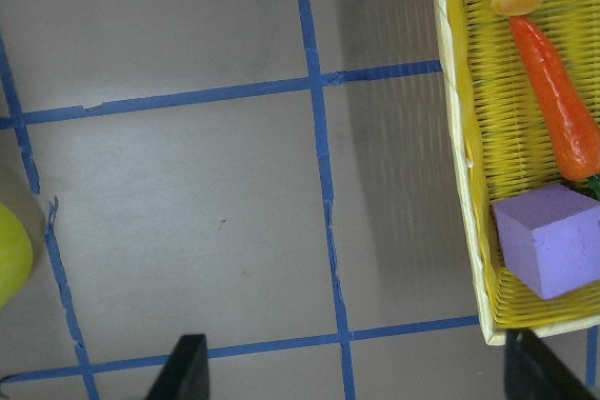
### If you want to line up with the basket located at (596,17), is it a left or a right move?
right

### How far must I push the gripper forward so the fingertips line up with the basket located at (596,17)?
0.242 m

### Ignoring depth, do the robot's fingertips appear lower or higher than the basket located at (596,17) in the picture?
lower

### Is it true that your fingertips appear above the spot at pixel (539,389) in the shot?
yes

